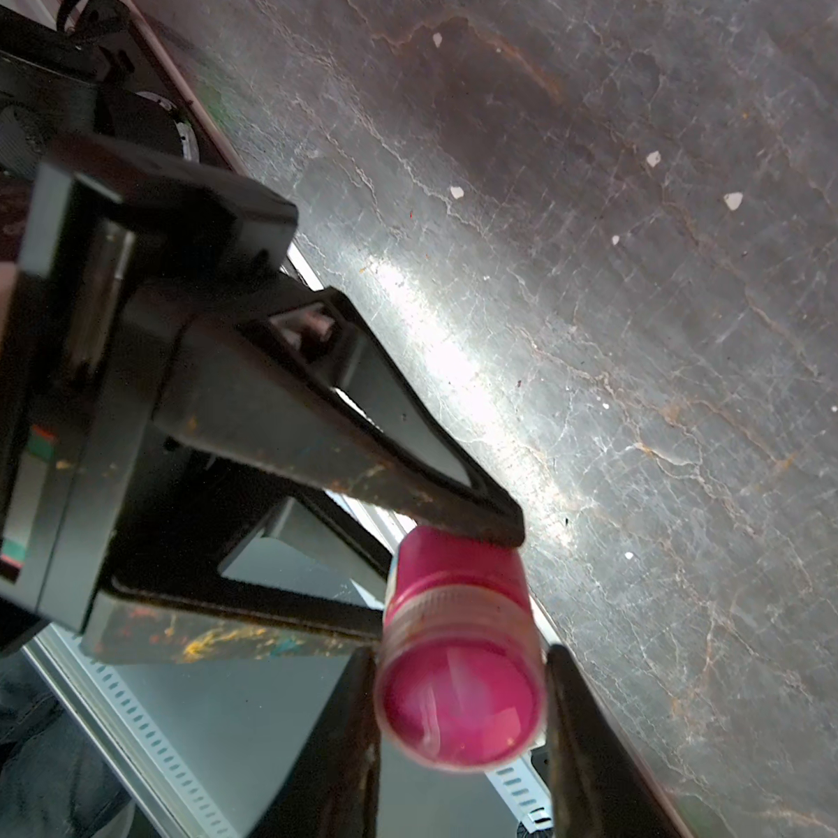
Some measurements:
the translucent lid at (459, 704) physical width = 31 mm
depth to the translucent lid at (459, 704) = 88 mm
